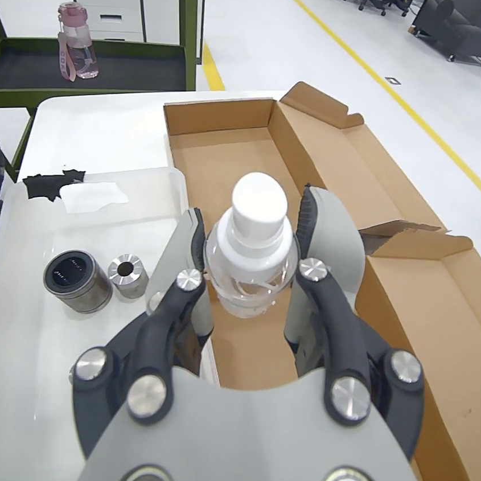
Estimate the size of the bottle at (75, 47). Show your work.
Real span ≈ 22.0 cm
Endpoints: (68, 2), (81, 77)
Span in pixels = √((81 - 68)² + (77 - 2)²) = 76 px
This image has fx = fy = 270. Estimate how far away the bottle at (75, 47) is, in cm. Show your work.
Depth = focal length · real span / span in pixels = 270 · 22.0 / 76 = 78.2 cm
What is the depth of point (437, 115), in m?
1.989
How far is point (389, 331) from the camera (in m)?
0.314
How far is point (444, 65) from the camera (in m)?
2.673
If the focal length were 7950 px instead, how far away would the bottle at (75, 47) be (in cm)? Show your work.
Depth = focal length · real span / span in pixels = 7950 · 22.0 / 76 = 2301.3 cm
